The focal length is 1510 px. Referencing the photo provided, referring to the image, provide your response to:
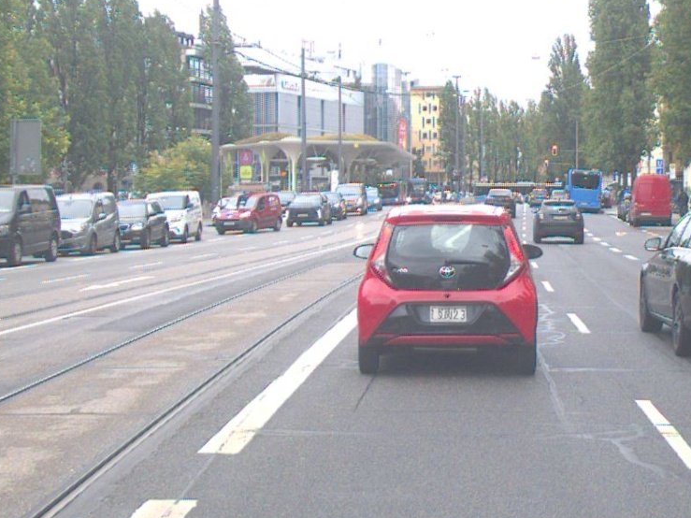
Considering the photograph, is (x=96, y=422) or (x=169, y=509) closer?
(x=169, y=509)

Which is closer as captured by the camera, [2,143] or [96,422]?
[96,422]

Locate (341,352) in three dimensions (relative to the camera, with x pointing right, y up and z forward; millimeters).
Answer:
(-32, -898, 15373)

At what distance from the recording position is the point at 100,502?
308 inches

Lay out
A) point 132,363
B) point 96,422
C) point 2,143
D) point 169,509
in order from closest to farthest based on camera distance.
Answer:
point 169,509
point 96,422
point 132,363
point 2,143

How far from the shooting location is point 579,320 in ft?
63.4

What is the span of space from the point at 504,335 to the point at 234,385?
230 centimetres

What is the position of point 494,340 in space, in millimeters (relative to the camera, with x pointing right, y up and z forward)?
(1266, -663, 12804)

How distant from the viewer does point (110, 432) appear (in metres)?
10.2

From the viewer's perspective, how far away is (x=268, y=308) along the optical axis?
21.6 metres

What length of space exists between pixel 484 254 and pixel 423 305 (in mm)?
716

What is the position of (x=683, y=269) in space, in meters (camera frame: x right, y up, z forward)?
(3.11, -0.10, 13.74)

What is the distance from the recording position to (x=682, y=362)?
1430 centimetres

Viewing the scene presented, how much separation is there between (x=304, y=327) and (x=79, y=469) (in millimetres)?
9529

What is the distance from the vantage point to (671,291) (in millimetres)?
13797

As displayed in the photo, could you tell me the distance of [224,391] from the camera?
40.5 ft

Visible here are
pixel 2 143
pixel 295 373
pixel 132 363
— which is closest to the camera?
pixel 295 373

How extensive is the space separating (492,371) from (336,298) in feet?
34.1

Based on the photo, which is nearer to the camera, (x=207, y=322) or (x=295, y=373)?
(x=295, y=373)

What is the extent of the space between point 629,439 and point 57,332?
9367 millimetres

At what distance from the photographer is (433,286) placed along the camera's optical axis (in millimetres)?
12770

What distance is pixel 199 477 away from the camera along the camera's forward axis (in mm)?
8584

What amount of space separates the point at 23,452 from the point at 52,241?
32.1 meters
